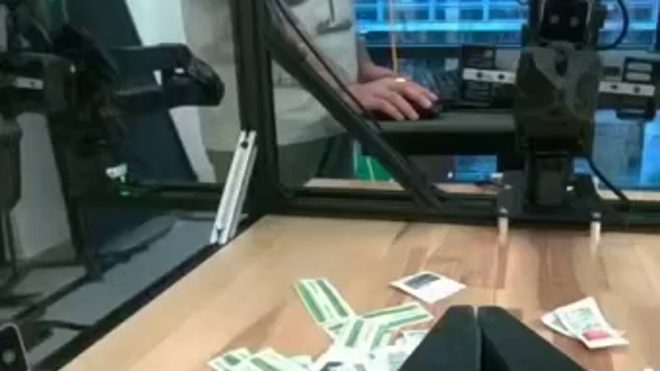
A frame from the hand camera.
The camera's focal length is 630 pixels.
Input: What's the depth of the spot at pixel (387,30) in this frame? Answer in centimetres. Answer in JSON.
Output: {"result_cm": 320.9}
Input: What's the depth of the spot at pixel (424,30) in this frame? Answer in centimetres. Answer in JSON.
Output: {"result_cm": 315.8}
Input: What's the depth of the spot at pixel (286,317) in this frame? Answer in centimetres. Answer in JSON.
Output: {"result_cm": 54.1}
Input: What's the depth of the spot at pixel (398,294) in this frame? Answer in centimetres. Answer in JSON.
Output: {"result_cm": 56.9}
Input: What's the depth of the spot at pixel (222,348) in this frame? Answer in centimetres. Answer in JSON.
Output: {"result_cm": 49.7}
